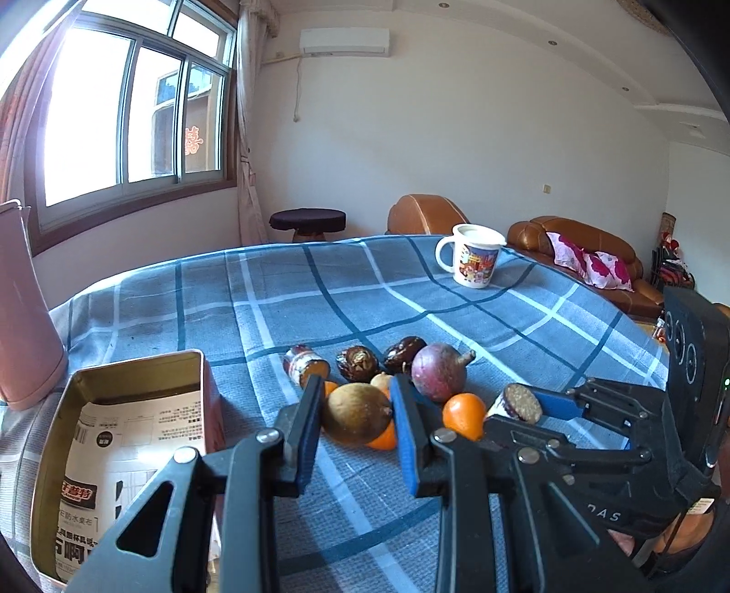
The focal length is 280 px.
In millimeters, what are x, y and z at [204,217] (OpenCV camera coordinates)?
(-1063, -660, 1655)

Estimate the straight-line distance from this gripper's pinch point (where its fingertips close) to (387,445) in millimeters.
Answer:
77

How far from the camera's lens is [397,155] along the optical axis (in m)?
2.16

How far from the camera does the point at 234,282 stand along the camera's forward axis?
1.205 ft

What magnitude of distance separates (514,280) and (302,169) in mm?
2286

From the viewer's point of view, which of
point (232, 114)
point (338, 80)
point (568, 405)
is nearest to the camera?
point (568, 405)

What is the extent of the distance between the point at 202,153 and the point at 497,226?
272.0cm

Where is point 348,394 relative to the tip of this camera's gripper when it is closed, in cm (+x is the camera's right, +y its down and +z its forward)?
(-0.3, -0.4, -2.9)

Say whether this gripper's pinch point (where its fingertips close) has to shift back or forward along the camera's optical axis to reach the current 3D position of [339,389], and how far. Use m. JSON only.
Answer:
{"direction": "back", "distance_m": 0.025}

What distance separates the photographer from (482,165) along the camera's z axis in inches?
84.13

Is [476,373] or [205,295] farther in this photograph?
[205,295]

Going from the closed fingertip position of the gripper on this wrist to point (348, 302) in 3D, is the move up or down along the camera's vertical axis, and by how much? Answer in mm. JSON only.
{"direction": "up", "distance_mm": 49}

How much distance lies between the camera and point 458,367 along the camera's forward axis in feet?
0.71

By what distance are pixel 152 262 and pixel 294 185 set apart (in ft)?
5.01

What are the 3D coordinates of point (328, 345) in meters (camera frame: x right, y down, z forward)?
(-0.031, 0.037, 0.305)

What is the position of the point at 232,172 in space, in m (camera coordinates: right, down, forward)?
(-1.028, -1.157, 1.943)

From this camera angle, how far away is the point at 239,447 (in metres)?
0.07

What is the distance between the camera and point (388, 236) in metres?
0.52

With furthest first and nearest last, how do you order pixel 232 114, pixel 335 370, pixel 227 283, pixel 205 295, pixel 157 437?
1. pixel 232 114
2. pixel 227 283
3. pixel 205 295
4. pixel 335 370
5. pixel 157 437

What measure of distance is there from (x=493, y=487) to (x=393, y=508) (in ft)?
0.38

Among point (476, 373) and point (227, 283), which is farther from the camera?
point (227, 283)

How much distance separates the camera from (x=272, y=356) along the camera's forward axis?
27.4 centimetres

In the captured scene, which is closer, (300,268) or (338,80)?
(300,268)

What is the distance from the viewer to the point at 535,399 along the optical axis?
0.497 feet

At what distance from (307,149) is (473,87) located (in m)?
1.67

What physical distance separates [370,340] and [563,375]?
9.63 inches

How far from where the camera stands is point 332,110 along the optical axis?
6.478ft
